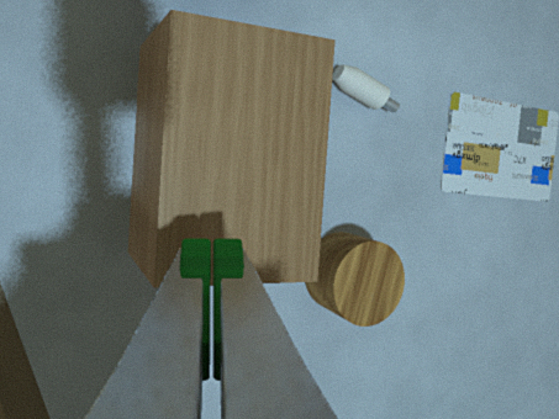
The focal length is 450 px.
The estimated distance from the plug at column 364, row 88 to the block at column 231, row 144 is 9.5 cm.
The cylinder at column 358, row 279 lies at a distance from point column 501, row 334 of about 13.4 cm.
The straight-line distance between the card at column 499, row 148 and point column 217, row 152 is 19.5 cm.
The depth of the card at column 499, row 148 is 27.1 cm.
